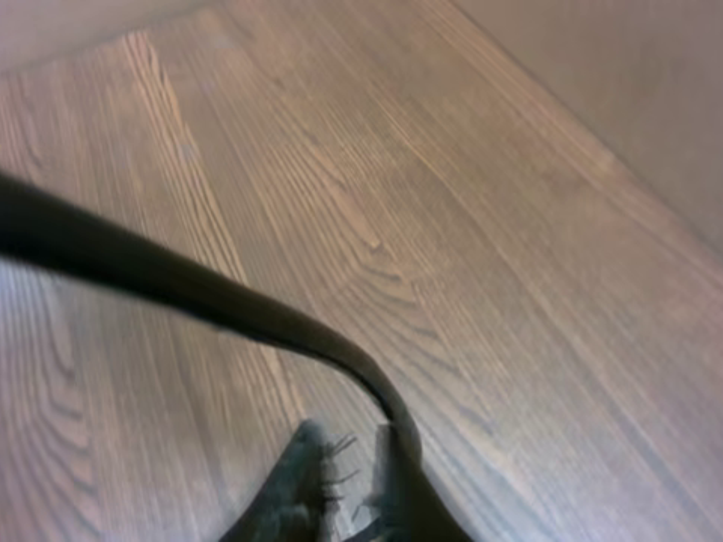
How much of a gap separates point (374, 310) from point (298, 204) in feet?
0.460

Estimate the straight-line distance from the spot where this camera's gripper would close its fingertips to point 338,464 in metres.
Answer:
0.284

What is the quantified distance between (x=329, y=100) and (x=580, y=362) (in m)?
0.383

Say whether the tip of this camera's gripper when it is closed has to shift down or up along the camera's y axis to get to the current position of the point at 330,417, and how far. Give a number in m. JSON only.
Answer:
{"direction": "down", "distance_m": 0.078}

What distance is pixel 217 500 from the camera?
0.350 metres

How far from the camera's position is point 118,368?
409 mm

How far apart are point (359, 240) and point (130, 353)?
223 mm

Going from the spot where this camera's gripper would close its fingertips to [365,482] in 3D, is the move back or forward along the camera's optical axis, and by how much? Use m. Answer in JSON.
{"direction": "forward", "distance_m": 0.255}

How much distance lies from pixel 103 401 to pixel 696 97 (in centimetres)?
53.8

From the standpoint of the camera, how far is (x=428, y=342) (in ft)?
1.314

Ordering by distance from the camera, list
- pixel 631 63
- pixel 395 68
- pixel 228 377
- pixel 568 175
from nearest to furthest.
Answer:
1. pixel 228 377
2. pixel 631 63
3. pixel 568 175
4. pixel 395 68

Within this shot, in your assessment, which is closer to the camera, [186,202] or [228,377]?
[228,377]

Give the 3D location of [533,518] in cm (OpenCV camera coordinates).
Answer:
(11.7, 16.8, 33.1)

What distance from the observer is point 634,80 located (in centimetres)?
43.6

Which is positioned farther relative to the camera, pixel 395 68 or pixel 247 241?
pixel 395 68

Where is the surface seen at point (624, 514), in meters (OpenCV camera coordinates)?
(0.177, 0.164, 0.328)

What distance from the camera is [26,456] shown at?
37.6 cm

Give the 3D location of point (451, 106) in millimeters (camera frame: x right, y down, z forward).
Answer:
(99, -183, 541)

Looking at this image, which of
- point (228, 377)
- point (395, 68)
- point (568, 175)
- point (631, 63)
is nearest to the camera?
point (228, 377)

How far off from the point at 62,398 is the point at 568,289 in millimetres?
433

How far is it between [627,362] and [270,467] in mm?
285

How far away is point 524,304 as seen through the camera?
1.353 feet

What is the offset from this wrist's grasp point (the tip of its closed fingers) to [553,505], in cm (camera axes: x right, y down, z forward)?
(13.2, 12.6, 23.9)

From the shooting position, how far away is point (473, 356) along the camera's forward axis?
39.2 cm

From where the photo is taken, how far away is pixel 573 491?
0.338 meters

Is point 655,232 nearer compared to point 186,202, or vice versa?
point 655,232

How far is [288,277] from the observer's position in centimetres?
44.1
